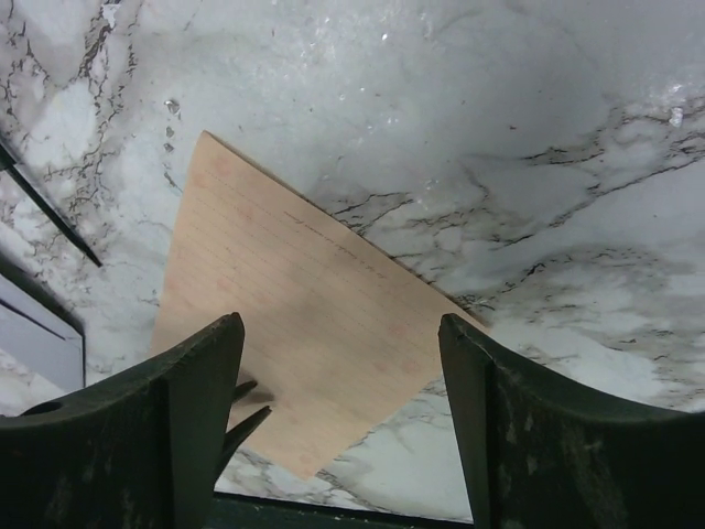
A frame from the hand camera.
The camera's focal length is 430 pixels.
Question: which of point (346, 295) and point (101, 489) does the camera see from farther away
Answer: point (346, 295)

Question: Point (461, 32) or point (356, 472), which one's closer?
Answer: point (461, 32)

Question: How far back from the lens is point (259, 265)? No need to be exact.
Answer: 203 millimetres

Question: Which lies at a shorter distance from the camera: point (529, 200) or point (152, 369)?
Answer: point (152, 369)

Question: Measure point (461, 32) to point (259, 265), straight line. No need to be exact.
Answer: 128 millimetres

